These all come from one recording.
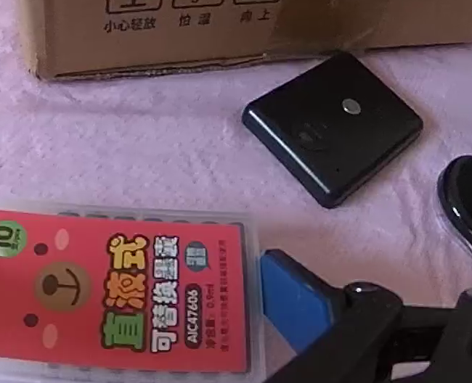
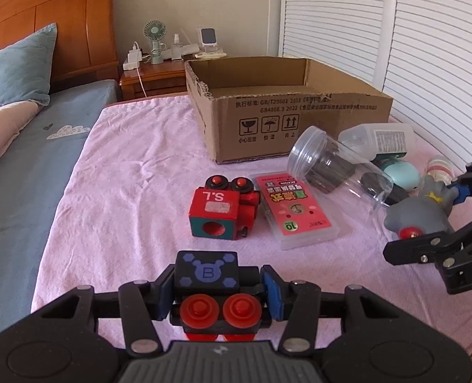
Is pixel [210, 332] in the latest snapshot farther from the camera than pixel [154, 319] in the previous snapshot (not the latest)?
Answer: no
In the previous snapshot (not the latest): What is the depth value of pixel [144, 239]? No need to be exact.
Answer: 6 inches
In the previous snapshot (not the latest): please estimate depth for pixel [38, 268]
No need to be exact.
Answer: 5 inches
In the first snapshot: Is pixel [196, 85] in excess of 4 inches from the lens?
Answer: yes
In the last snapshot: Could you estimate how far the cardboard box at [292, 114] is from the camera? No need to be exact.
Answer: 11 inches
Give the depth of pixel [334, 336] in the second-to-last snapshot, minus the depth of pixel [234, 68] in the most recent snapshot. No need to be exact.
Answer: -14 inches
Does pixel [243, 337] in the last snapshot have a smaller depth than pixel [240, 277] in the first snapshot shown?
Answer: yes
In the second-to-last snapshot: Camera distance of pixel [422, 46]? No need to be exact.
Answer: 11 inches
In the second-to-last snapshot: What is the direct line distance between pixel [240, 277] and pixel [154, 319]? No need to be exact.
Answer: 1 inch
